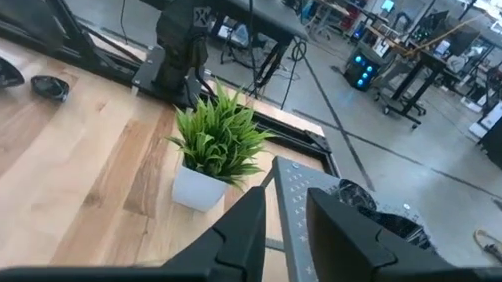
Q1. quick check: the white pot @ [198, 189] left or right of the tool tip
A1. Left.

Q2. Distance the end effector must still advance to draw even with the plant?
A2. 26.6 centimetres.

Q3. Moving forward 20 centimetres along where it's aimed, does the hand stay short of the white pot? Return a boolean.
A3. True

Q4. left or right to line up w/ the plant?
A4. Left.

